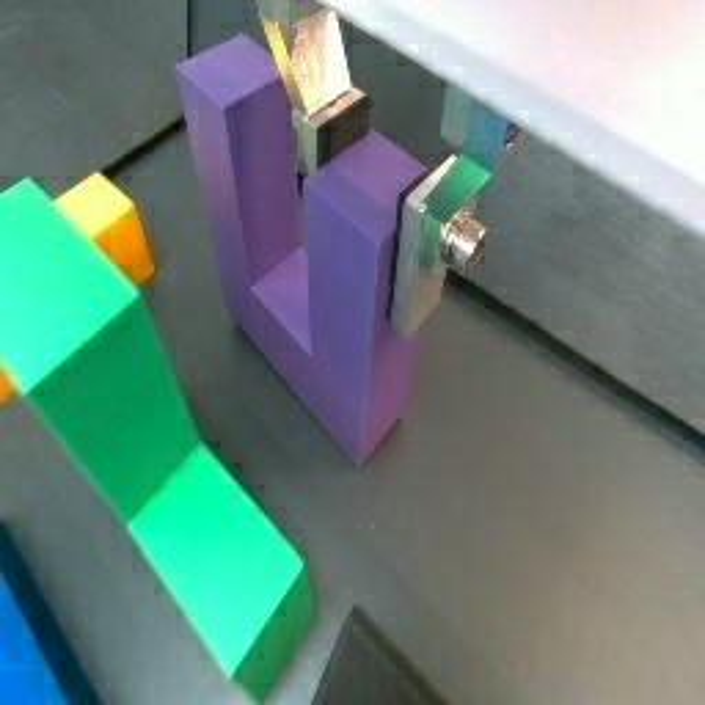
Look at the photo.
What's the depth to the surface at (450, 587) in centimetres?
Looks like 17.0 cm.

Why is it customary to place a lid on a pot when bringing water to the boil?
A lid retains heat, so the water boils sooner.

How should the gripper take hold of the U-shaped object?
Grip one upright arm firmly.

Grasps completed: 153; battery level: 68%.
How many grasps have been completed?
A total of 153 grasps have been completed.

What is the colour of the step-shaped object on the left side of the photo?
The step-shaped object is green.

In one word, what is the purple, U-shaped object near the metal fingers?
Block

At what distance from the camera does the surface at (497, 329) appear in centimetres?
It's 23.4 cm away.

